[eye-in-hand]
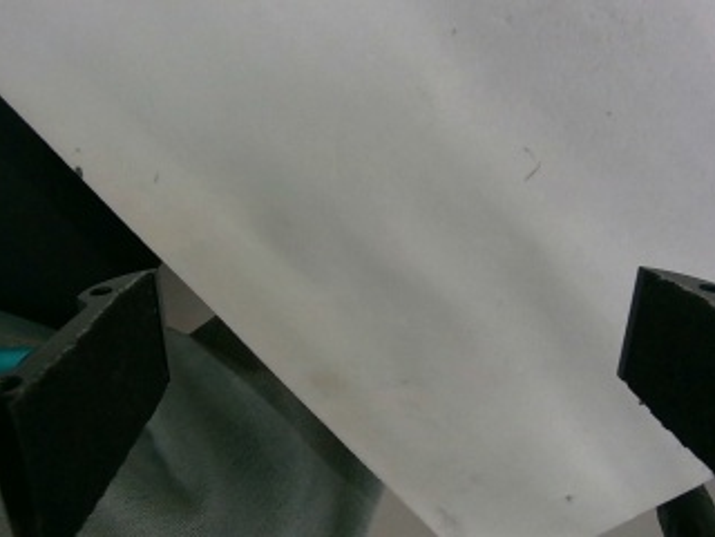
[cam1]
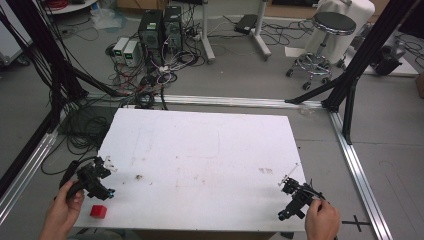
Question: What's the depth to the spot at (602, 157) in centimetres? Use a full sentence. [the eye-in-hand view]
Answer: The depth of the spot at (602, 157) is 12.5 centimetres.

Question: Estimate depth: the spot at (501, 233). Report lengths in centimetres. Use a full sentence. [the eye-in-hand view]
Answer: From where the picture was taken, the spot at (501, 233) is about 13.3 centimetres away.

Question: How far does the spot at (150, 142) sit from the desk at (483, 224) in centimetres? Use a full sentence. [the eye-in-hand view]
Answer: The vector from the desk at (483, 224) to the spot at (150, 142) has a length of 9.8 centimetres.

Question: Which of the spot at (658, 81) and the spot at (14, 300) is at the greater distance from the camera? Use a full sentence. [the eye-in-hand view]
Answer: Of the spot at (658, 81) and the spot at (14, 300), the more remote from the camera is the spot at (14, 300).

